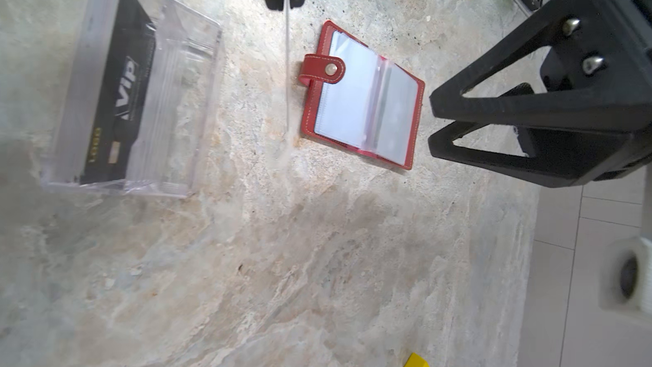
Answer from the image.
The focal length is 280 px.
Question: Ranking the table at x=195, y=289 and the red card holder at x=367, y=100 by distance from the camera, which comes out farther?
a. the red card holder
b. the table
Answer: a. the red card holder

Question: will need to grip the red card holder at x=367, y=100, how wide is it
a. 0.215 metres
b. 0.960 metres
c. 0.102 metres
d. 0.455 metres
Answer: c. 0.102 metres

